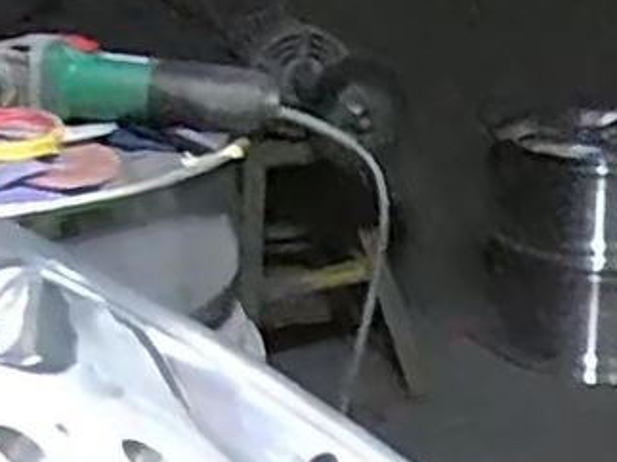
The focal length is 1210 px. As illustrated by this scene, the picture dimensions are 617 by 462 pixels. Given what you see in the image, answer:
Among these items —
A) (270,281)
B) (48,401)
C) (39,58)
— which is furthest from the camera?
(270,281)

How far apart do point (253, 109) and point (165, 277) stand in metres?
0.15

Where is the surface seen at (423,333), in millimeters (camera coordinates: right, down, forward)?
(230, 206, 2473)

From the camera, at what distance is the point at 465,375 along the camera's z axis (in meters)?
2.55

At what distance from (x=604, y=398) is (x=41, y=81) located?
6.441 ft

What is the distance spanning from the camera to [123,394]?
0.45 meters

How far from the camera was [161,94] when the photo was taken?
3.157 ft

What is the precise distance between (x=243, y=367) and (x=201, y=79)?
42.4 cm

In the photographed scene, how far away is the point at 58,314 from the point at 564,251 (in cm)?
194.9

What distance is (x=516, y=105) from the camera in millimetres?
2301

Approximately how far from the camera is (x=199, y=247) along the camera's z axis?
3.088 ft

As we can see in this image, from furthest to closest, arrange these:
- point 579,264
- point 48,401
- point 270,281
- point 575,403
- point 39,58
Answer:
point 575,403 > point 579,264 > point 270,281 > point 39,58 > point 48,401

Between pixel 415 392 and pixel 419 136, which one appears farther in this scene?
pixel 415 392

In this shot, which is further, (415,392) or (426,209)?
(415,392)

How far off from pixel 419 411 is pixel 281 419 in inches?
79.65

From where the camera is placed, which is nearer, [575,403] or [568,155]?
[568,155]

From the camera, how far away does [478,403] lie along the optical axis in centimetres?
258.6

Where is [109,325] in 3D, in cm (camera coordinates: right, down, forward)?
(-8.4, 4.0, 51.2)

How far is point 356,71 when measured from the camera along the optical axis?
1.91 m

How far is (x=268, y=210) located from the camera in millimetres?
2014

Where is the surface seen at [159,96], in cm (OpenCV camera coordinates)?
(-11.9, -10.8, 96.4)

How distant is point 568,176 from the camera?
2.33m

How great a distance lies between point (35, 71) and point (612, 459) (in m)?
2.04
